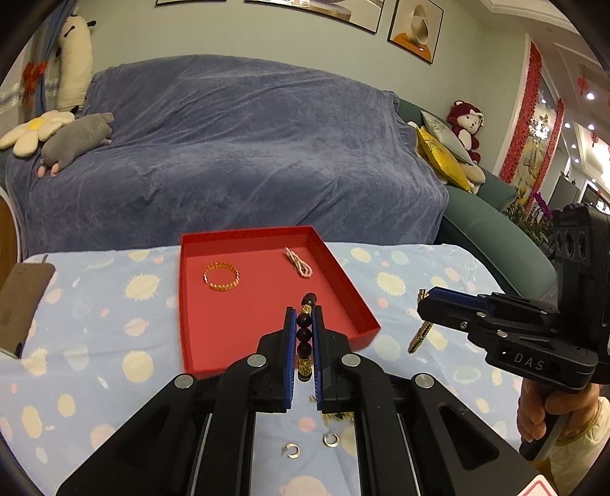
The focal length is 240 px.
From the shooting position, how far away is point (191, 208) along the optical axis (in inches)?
29.16

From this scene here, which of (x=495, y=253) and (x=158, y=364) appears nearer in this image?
(x=158, y=364)

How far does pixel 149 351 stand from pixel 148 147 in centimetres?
95.3

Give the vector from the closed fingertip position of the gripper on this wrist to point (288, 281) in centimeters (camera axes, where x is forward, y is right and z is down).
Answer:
(25.9, -2.9, 0.7)

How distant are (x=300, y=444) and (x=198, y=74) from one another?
1.49 m

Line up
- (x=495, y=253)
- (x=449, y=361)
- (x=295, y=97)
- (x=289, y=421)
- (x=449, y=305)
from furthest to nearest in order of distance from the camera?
(x=295, y=97)
(x=495, y=253)
(x=449, y=361)
(x=289, y=421)
(x=449, y=305)

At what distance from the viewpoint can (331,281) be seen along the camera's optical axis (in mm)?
393

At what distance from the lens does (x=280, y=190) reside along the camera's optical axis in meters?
0.82

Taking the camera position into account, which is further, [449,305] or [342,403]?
[449,305]

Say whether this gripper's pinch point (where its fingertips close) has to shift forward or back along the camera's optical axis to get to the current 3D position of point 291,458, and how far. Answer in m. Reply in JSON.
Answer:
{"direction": "forward", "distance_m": 0.051}

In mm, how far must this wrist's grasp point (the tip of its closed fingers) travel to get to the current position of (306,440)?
181

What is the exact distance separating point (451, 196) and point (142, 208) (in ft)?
4.95

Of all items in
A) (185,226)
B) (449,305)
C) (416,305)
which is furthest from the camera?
(185,226)

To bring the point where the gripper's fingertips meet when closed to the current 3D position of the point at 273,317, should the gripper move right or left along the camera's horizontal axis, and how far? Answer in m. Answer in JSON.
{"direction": "left", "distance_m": 0.046}

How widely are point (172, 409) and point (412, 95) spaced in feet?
7.06

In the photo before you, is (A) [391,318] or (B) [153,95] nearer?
(A) [391,318]

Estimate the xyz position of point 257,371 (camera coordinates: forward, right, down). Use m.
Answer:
(0.073, -0.017, 0.040)

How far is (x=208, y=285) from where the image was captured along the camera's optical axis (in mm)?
344

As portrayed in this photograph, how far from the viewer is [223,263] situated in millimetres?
381

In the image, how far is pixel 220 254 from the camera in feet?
1.32

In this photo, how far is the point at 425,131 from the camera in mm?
1419

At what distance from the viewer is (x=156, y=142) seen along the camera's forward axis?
839 millimetres

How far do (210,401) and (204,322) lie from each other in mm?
259

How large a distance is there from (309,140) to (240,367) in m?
1.20

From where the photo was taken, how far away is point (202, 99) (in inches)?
34.69

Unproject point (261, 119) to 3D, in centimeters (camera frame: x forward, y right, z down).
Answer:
(100.7, -22.1, -66.9)

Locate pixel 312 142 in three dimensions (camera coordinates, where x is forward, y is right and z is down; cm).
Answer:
(108.4, 2.8, -56.6)
